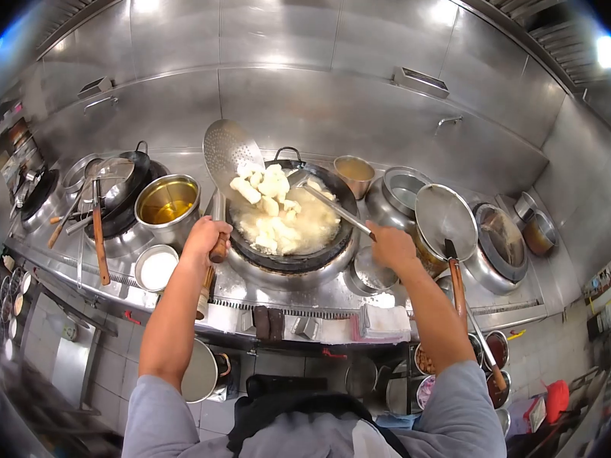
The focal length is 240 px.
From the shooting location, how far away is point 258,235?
68.7cm

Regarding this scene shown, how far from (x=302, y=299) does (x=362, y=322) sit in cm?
24.1

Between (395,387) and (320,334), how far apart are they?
0.47 meters

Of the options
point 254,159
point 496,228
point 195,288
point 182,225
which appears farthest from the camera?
point 496,228

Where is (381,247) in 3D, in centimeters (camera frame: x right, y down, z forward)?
(15.5, 3.7, 46.4)

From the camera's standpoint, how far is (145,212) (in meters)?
0.69

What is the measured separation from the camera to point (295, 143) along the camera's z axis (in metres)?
1.30

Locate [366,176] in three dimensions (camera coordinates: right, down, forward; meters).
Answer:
(0.278, -0.240, 1.028)

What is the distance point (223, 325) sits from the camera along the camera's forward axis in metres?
0.63

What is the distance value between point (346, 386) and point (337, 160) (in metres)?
1.02

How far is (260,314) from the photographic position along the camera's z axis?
0.60m

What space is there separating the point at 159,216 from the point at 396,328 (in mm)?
857

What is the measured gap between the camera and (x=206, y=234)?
40.7 cm

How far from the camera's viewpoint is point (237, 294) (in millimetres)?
767

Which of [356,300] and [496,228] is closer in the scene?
[356,300]

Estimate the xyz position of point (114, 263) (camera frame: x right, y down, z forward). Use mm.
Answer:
(-825, 145, 761)

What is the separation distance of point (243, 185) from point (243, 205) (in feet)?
0.24

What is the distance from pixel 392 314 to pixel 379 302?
0.393ft

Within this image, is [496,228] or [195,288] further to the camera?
[496,228]

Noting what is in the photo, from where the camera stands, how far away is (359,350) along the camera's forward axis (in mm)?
1011

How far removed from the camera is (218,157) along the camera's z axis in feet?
2.21

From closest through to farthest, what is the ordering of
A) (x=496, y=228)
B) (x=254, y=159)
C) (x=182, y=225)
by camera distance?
1. (x=182, y=225)
2. (x=254, y=159)
3. (x=496, y=228)

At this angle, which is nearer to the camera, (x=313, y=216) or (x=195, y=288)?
(x=195, y=288)
